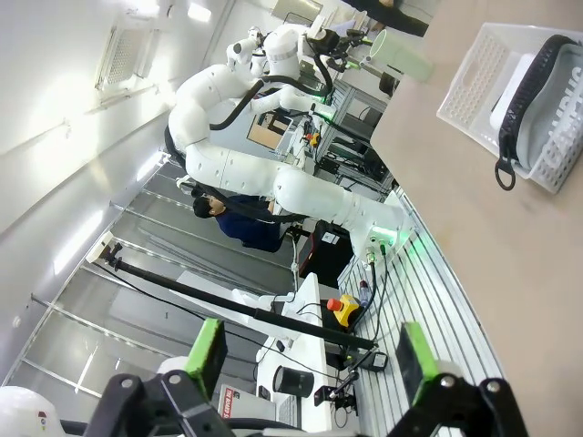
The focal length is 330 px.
Which is the closer of the two, pixel 341,401 or pixel 14,342?
[1] pixel 14,342
[2] pixel 341,401
2
Given 7ft, is pixel 194,244 nearer the camera than that?
[1] No
[2] Yes
1
Q: distance between pixel 194,244 and pixel 76,399?
[1] 14.4ft
[2] 25.6ft
[3] 8.1ft
3
